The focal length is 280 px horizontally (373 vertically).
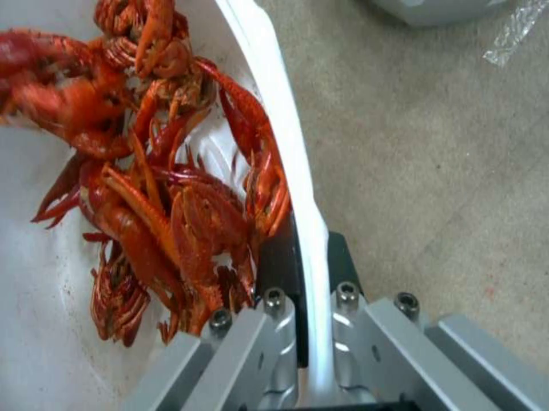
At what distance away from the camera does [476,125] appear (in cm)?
60.0

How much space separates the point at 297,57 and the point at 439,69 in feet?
1.07

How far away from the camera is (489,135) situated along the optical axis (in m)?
0.59

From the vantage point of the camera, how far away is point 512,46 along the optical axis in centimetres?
57.2

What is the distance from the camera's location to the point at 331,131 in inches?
27.25

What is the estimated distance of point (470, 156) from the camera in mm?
608

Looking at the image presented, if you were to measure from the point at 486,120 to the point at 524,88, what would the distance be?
0.08m

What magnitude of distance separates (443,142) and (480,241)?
0.18 meters

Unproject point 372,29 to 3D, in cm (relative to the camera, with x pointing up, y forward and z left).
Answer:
(30.9, 64.3, -22.7)

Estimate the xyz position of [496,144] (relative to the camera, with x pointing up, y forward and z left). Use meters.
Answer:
(0.101, 0.593, -0.475)

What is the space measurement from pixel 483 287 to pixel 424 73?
15.20 inches

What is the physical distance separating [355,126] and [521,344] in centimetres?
52.7

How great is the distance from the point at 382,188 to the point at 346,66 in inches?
9.27

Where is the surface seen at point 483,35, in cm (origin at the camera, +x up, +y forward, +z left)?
(27.2, 58.3, -44.0)

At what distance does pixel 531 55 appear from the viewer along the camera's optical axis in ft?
1.86

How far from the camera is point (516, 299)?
2.009 feet

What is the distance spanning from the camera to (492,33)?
0.58 metres

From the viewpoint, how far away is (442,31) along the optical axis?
60.3cm
